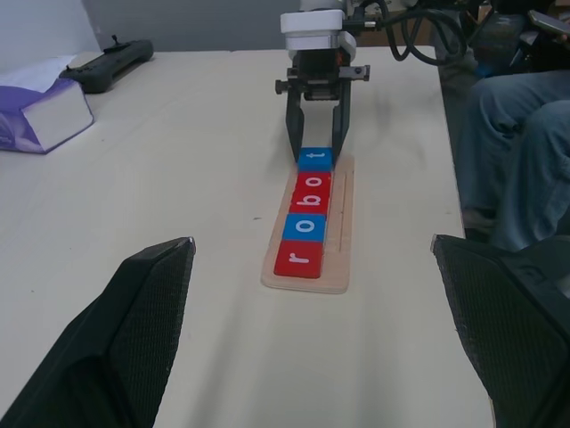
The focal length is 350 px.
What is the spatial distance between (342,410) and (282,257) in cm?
11.3

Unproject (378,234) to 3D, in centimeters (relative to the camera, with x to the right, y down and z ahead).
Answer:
(7.4, 1.8, 28.6)

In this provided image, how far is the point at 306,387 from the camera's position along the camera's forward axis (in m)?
0.200

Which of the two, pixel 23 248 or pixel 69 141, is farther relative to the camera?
pixel 69 141

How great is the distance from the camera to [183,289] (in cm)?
9.4

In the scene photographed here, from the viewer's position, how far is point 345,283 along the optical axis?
0.821 feet

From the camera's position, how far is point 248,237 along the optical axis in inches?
11.92

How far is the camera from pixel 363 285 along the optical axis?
0.818 ft

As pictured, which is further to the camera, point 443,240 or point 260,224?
point 260,224

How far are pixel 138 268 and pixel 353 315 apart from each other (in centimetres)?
18.5

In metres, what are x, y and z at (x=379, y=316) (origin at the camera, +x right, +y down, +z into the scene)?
(0.061, 0.069, 0.229)

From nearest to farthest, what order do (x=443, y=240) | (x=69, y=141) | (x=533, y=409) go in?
1. (x=533, y=409)
2. (x=443, y=240)
3. (x=69, y=141)

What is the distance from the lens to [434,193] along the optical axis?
0.320 metres

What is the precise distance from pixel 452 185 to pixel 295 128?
0.166 meters

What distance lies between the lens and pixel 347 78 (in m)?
0.342

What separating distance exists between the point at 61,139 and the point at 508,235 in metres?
1.004

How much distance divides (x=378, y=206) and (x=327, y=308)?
4.63 inches

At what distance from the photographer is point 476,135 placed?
3.107 ft

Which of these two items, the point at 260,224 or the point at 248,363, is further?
the point at 260,224

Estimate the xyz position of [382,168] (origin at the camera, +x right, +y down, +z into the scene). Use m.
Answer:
(0.097, -0.045, 0.357)

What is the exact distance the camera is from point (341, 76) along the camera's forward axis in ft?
1.114

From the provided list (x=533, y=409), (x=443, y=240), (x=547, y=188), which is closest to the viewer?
(x=533, y=409)

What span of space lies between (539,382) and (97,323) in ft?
0.260
